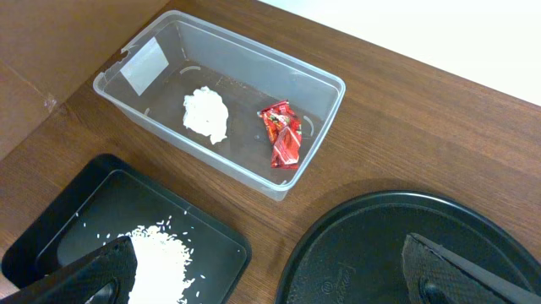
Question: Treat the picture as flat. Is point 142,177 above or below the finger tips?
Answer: Above.

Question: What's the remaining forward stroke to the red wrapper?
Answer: 33.6 cm.

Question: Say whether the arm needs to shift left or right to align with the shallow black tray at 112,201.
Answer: Left.

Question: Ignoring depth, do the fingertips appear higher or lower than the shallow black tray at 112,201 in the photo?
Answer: Lower.

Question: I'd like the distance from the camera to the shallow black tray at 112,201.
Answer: 40.0 cm.

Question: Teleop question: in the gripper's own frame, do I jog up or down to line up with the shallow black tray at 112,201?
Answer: Down.

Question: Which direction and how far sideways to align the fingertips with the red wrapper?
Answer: Right by 1.4 cm.

